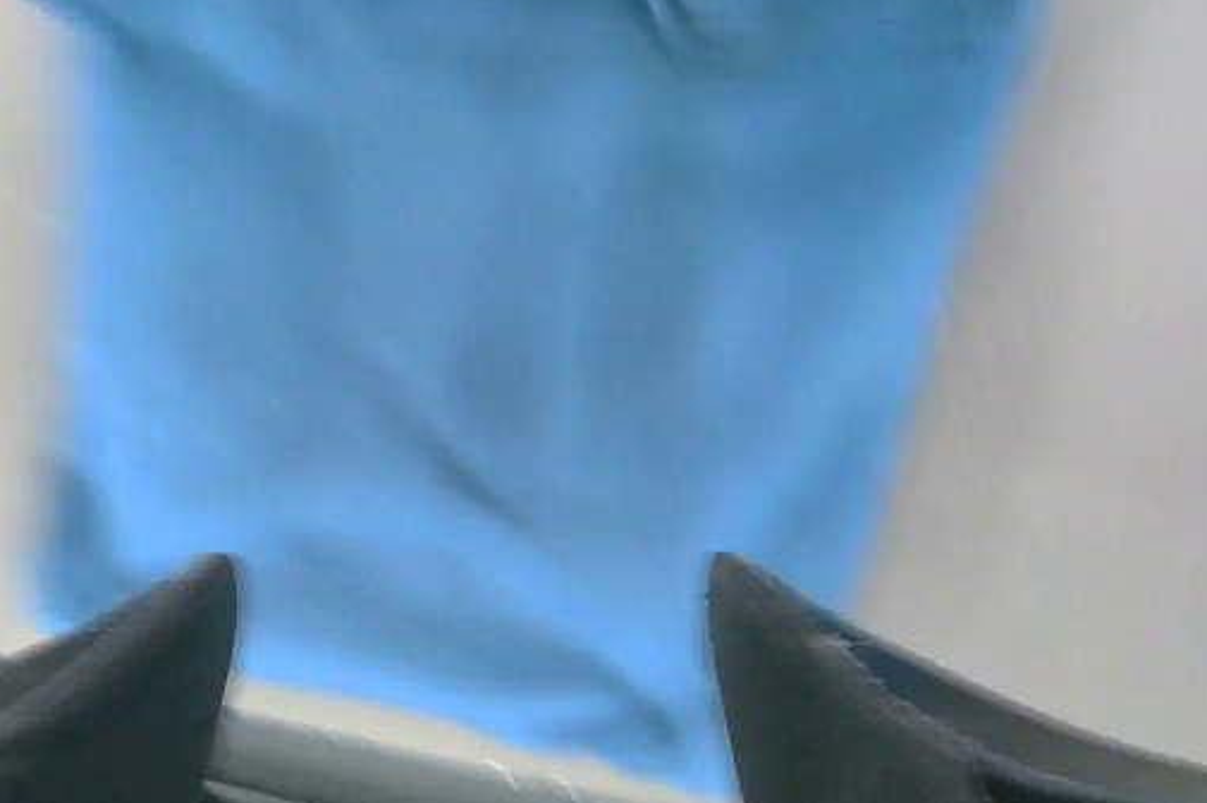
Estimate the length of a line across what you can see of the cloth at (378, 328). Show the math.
Physical size ≈ 24.2 cm
Edge pixels: (63, 328), (933, 328)
Size in the image = 933 - 63 = 870 px
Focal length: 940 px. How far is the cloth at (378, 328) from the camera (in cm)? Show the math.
Distance from the camera = focal length × physical size / size in the image = 940 × 24.2 / 870 = 26.1 cm
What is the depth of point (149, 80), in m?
0.251
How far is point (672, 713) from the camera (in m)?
0.253
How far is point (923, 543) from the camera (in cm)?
23.7
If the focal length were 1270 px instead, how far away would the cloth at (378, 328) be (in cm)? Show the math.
Distance from the camera = focal length × physical size / size in the image = 1270 × 24.2 / 870 = 35.3 cm
